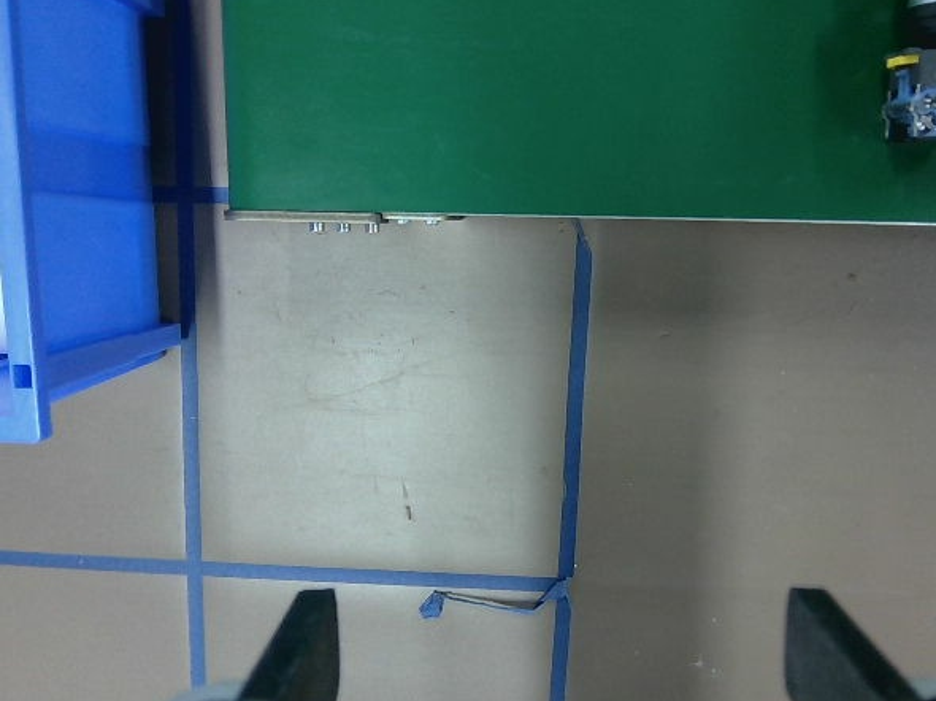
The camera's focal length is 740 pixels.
[request] How much should the end effector move right or left, up or down, and forward or back to get to the blue bin at <80, 313>? (Unit: meters)
[reply] 0.226 to the left; 0.047 up; 0.206 forward
